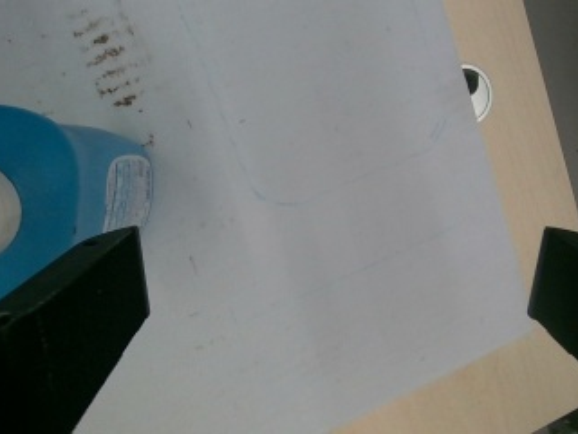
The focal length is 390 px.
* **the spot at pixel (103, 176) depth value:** 17.5 cm
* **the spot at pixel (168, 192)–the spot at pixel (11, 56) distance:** 13.9 cm
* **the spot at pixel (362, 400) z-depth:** 33.8 cm
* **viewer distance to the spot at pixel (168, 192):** 30.0 cm
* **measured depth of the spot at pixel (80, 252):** 8.0 cm
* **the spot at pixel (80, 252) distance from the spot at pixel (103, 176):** 10.5 cm
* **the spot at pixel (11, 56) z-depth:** 27.6 cm
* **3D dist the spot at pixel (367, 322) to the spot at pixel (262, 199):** 13.7 cm
